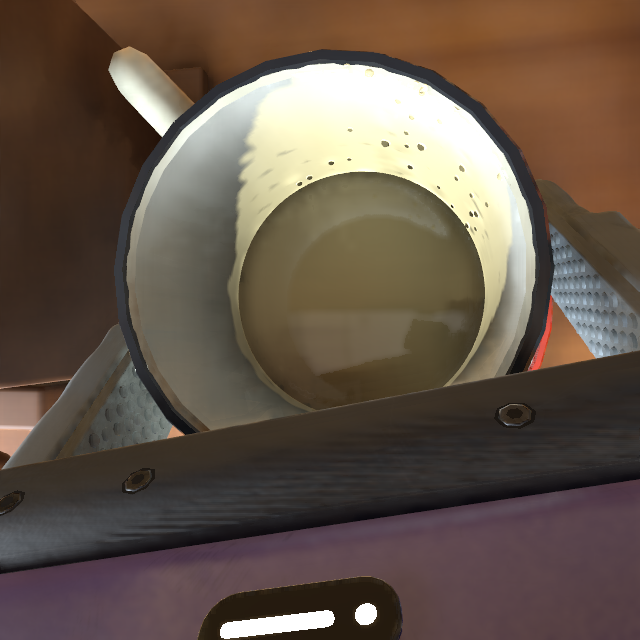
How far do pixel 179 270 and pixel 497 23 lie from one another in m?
0.170

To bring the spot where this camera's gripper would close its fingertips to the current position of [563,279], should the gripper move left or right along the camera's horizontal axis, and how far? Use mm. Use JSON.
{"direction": "right", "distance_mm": 49}

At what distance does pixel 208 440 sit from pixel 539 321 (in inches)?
2.61

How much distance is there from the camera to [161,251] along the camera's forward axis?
0.135m

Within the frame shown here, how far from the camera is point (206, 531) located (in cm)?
6.4

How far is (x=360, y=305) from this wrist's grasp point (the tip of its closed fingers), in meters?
0.016

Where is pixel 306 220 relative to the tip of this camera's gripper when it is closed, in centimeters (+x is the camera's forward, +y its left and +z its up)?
(0.5, 1.6, 1.4)

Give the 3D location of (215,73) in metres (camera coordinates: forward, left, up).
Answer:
(0.243, 0.046, 0.109)

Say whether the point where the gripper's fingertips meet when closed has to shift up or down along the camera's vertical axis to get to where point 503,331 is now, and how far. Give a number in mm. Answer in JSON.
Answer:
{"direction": "down", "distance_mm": 23}

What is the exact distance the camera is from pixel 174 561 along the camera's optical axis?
0.061 metres

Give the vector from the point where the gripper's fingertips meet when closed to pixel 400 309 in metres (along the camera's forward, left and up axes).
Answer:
(-0.002, -0.015, -0.017)

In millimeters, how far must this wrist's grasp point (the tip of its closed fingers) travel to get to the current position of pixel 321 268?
12

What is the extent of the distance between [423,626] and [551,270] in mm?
78

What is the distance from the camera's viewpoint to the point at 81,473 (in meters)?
0.080

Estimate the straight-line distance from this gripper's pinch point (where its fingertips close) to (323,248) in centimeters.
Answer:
1.2

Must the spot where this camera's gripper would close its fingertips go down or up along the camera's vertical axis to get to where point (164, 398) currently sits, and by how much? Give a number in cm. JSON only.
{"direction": "down", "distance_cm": 3.7}

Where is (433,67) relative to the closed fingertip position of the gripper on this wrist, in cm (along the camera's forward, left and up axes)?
(4.2, -3.5, 8.3)

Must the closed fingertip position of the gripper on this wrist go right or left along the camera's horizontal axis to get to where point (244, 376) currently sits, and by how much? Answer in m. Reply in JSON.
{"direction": "left", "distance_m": 0.035}

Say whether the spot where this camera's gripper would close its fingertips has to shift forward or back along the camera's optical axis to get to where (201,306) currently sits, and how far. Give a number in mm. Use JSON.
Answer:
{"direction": "back", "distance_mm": 25}

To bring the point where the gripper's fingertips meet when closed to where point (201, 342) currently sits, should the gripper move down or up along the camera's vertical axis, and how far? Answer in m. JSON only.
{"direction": "down", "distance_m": 0.027}
